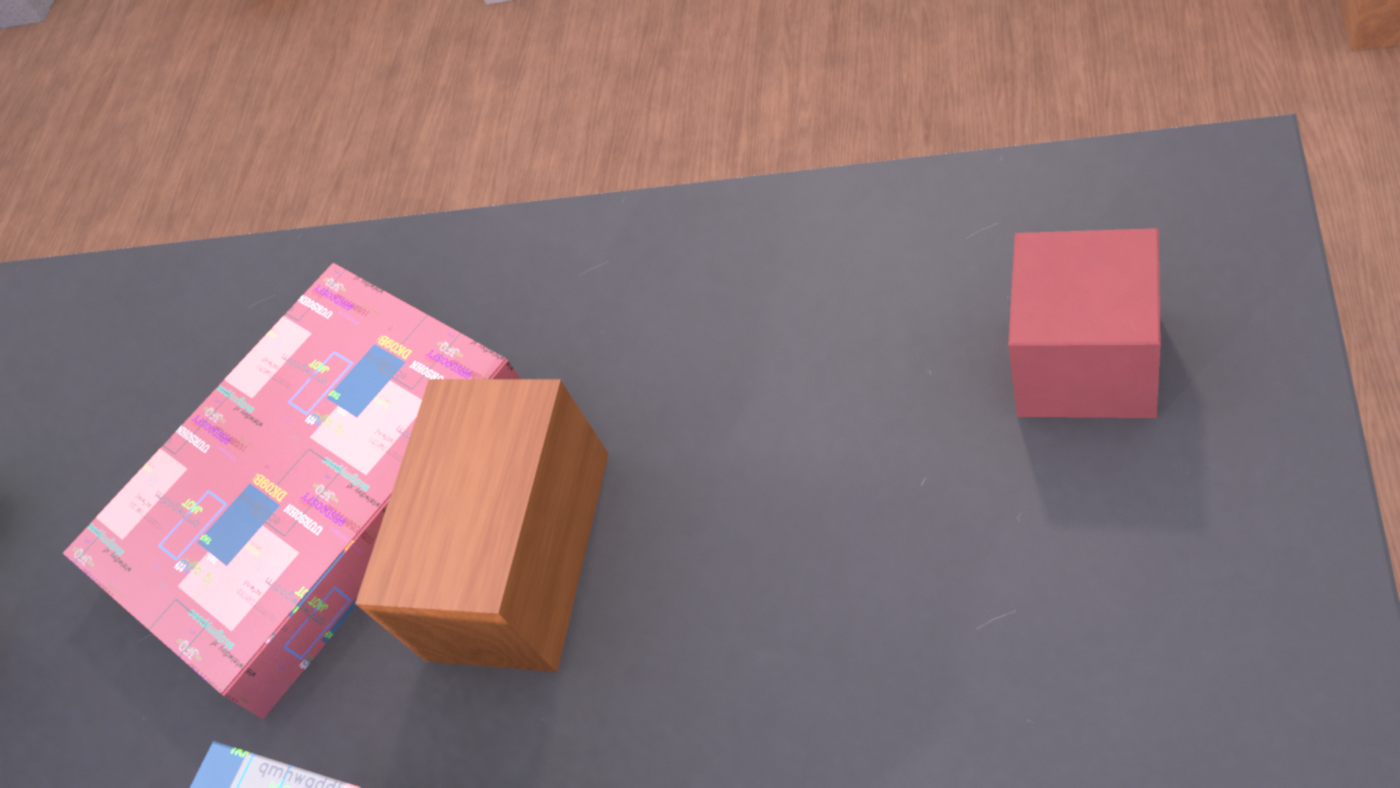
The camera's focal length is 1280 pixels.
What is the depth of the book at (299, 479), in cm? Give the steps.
Physical span ≈ 17.4 cm
Opposite edges: (160, 638), (439, 322)
Apparent span = √((439 − 160)² + (638 − 322)²) = 422 px
Depth = focal length × physical span ÷ apparent span = 1280 × 17.4 ÷ 422 = 52.8 cm
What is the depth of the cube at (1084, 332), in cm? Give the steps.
Physical span ≈ 7.0 cm
Opposite edges: (1084, 231), (1084, 416)
Apparent span = 416 − 231 = 185 px
Depth = focal length × physical span ÷ apparent span = 1280 × 7.0 ÷ 185 = 48.4 cm
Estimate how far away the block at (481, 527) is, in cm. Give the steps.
Physical span ≈ 11.4 cm
Opposite edges: (450, 663), (517, 379)
Apparent span = √((517 − 450)² + (663 − 379)²) = 292 px
Depth = focal length × physical span ÷ apparent span = 1280 × 11.4 ÷ 292 = 50.0 cm
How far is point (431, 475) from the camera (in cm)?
48.8
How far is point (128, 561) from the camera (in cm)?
54.4
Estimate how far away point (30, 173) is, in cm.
208.1
